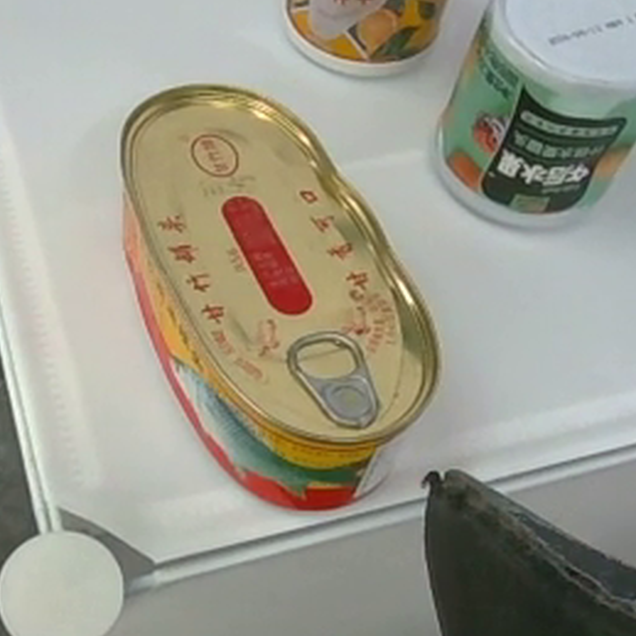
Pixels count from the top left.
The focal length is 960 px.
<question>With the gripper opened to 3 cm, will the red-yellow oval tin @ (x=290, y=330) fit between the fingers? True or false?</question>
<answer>false</answer>
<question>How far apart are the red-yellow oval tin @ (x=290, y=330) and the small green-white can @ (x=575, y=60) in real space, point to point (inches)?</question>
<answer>5.2 in</answer>
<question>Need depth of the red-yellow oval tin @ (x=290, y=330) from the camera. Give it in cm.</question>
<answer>27.7 cm</answer>
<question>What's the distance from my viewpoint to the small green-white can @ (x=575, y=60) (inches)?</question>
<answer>12.0 in</answer>
